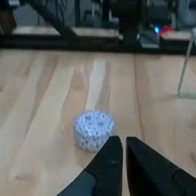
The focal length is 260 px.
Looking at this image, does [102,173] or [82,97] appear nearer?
[102,173]

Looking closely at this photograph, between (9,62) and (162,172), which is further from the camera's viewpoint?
(9,62)

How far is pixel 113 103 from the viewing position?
488mm

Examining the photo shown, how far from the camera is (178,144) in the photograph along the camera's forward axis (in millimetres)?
396

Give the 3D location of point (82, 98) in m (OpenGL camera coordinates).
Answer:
(-0.031, 0.000, -0.503)

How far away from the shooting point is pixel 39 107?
477 mm

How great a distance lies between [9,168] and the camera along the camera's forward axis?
355mm

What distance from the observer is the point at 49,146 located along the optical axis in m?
0.39

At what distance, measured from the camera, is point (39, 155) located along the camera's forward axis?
376 mm

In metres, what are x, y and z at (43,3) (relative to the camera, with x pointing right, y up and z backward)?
(-0.134, 0.234, -0.651)

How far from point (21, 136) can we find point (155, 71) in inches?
13.34

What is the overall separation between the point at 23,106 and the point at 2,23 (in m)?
0.31

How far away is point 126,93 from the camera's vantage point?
1.699ft

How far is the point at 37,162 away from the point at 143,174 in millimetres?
313

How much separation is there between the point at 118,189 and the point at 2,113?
0.43 m

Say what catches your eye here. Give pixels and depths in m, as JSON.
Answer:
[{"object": "squat holder", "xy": [93, 130], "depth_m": 0.363}]

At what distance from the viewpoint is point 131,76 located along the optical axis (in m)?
0.57

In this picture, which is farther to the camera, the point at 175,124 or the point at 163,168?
the point at 175,124
